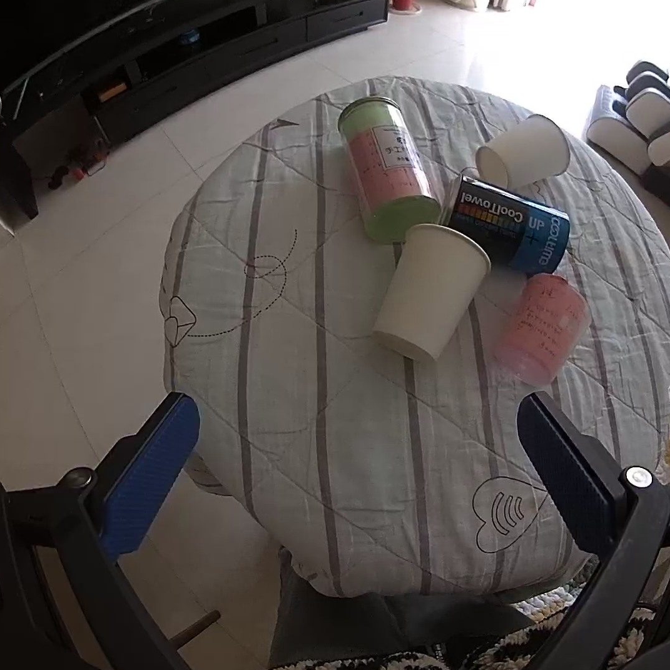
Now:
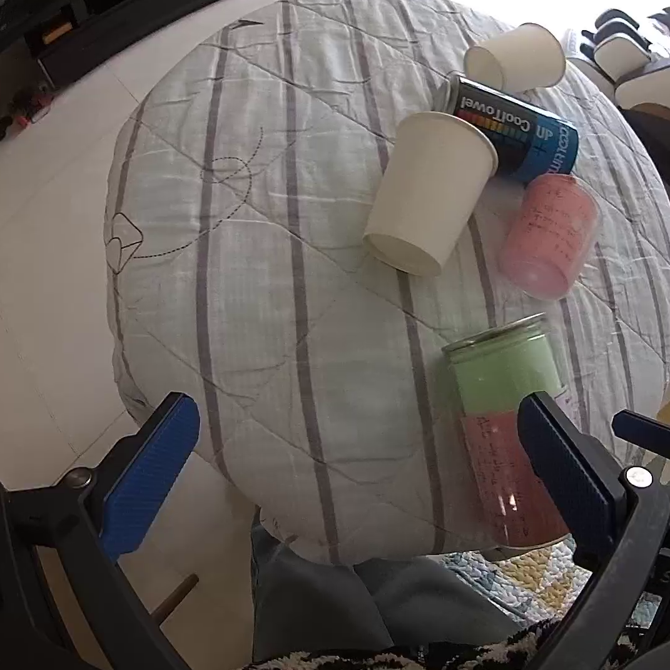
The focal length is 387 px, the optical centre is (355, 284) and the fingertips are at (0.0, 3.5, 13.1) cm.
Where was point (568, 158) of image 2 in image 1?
[558, 248]
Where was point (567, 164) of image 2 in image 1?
[556, 254]
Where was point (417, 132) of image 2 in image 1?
[418, 243]
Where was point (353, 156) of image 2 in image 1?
[371, 257]
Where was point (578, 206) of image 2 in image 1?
[566, 305]
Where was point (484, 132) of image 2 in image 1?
[479, 229]
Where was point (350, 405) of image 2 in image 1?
[357, 465]
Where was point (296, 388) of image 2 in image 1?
[314, 449]
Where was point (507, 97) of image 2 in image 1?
[504, 193]
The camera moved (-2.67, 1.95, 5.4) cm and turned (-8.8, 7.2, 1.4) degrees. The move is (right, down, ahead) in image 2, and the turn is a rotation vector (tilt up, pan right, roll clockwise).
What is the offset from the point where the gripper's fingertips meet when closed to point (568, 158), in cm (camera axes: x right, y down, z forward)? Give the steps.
In image 1: (558, 248)
Lens distortion: too large to triangulate
Depth ≈ 25.2 cm
Right of the camera ≈ 16.4 cm
Down from the camera ≈ -9.6 cm
From the fingertips = (right, down, depth) - fingertips = (16.4, -9.6, 25.2) - (0.0, 3.5, 13.1) = (16.4, -13.1, 12.1) cm
Between the fingers? no
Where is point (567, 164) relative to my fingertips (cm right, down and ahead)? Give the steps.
In image 1: (556, 254)
Lens distortion: too large to triangulate
Depth ≈ 25.5 cm
Right of the camera ≈ 16.3 cm
Down from the camera ≈ -9.2 cm
From the fingertips = (right, down, depth) - fingertips = (16.3, -9.2, 25.5) - (0.0, 3.5, 13.1) = (16.3, -12.7, 12.4) cm
Between the fingers? no
